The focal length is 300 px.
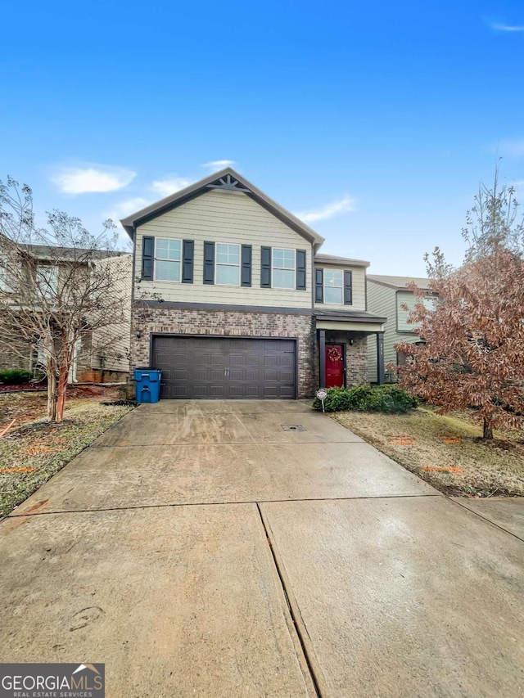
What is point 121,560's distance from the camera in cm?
224

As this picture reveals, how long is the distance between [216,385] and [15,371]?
8.58 metres

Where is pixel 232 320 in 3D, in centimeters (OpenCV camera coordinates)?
(-102, -101, 1049)

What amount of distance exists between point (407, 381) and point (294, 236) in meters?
7.29

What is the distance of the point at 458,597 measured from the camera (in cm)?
196

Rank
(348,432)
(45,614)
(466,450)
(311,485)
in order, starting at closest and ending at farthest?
(45,614), (311,485), (466,450), (348,432)

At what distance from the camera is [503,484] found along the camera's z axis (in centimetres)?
395

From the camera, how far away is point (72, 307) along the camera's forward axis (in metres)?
6.27

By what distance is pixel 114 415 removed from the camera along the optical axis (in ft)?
24.5

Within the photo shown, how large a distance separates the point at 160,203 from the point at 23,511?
9.90m

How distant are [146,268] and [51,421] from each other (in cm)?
572

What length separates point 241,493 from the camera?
3.43m

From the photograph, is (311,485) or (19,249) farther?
(19,249)

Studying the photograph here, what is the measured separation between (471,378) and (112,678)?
6250 mm

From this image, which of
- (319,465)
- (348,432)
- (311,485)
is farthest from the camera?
(348,432)

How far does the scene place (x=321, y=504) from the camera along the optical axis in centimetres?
322

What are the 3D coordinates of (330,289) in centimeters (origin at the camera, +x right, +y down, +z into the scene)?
(291, -254, 1268)

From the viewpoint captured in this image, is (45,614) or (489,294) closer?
(45,614)

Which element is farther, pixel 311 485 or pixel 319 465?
pixel 319 465

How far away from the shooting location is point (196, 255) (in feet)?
34.5

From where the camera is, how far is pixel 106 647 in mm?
1552

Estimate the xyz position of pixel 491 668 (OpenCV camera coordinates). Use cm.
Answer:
(116, 161, 151)

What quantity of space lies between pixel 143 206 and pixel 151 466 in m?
9.16
